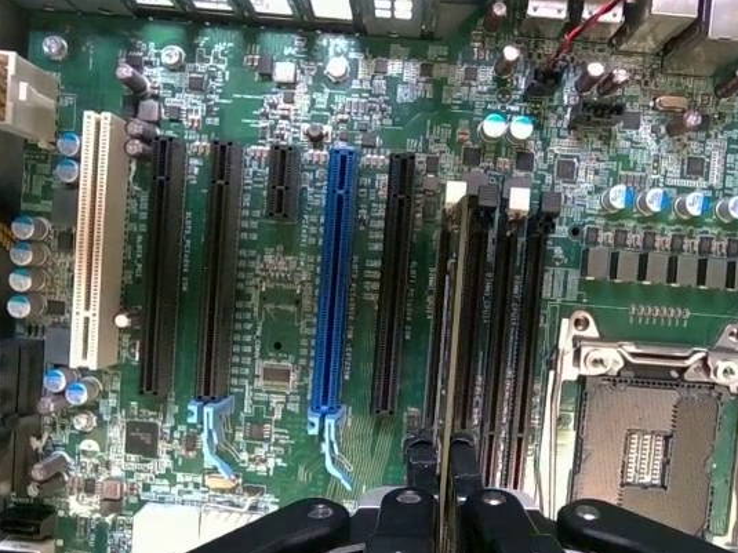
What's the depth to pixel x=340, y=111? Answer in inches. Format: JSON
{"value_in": 7.6}

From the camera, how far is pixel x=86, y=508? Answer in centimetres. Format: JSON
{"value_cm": 19.8}

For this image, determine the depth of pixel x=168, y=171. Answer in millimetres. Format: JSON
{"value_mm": 186}

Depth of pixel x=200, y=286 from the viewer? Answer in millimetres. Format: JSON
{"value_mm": 191}

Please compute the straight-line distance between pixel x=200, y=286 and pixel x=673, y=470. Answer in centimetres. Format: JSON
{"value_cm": 18.0}

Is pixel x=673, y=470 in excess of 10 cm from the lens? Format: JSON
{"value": true}

